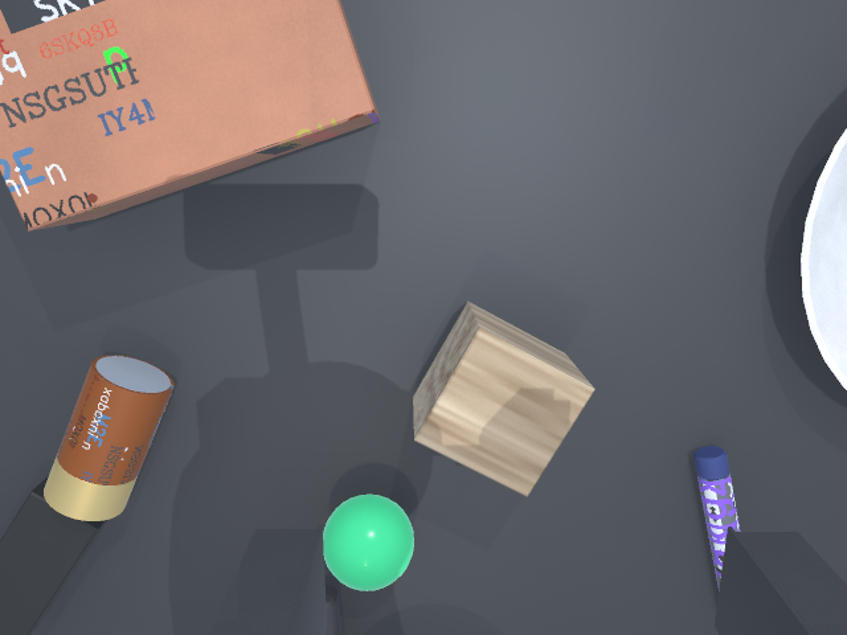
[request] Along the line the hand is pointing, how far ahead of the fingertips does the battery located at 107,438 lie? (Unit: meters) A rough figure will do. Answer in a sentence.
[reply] Looking down the gripper's axis, the fingertips are behind the battery located at 107,438 by 0.14 meters.
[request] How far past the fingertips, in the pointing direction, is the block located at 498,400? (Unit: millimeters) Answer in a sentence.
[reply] The forward distance from the fingertips along the approach axis to the block located at 498,400 is 126 millimeters.
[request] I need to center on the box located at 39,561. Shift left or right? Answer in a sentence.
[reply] With the gripper as reference, the box located at 39,561 sits to the left.
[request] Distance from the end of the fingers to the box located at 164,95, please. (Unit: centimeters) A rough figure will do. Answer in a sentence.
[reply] From the end effector fingertips to the box located at 164,95 it is 18 centimeters.
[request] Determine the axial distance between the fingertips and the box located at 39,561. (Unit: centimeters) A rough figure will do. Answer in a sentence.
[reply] The forward offset of the box located at 39,561 from the gripper's fingertips along the gripper's pointing direction is 14 centimeters.
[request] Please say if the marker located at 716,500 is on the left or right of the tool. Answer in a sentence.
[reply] With the gripper as reference, the marker located at 716,500 sits to the right.
